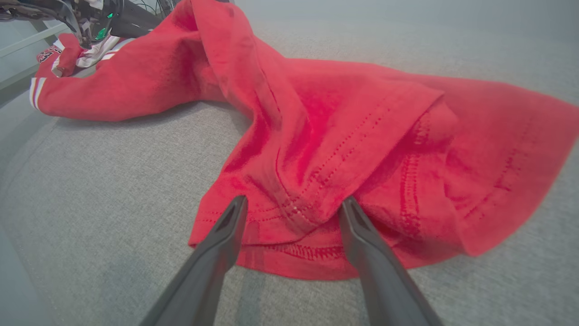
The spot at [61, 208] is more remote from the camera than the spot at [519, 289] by 0.085 m.
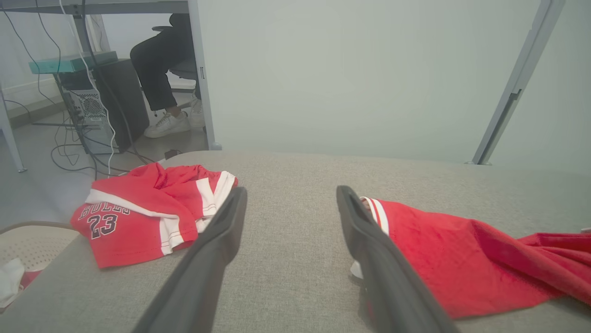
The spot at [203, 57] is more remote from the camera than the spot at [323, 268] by 0.453 m.
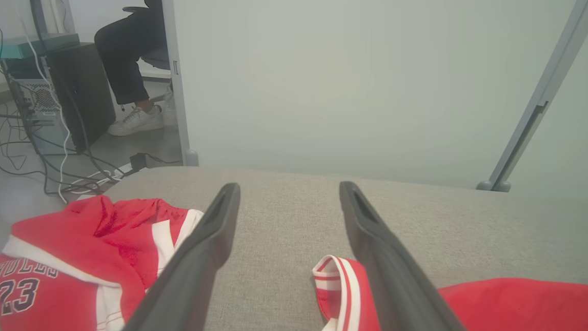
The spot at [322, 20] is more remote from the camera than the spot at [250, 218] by 0.265 m.
